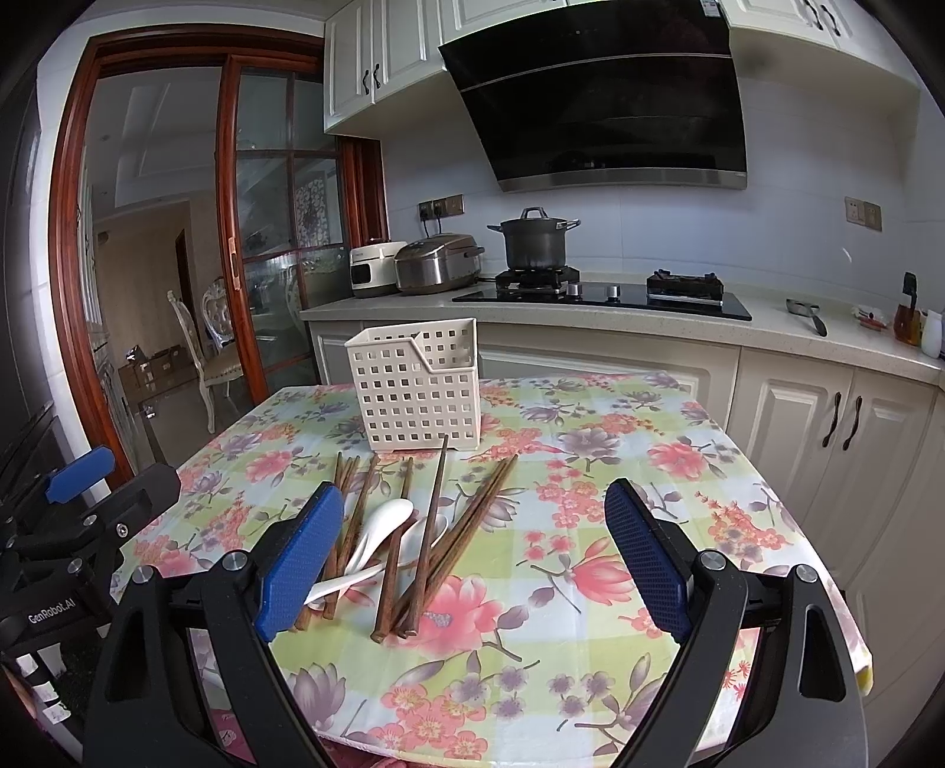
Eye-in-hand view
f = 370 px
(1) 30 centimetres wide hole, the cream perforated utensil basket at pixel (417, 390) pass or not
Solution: Yes
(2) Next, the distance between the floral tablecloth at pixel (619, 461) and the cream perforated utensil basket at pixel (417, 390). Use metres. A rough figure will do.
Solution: 0.25 metres
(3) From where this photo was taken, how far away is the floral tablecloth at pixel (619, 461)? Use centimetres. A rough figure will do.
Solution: 39 centimetres
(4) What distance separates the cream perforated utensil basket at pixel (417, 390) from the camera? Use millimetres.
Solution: 418 millimetres
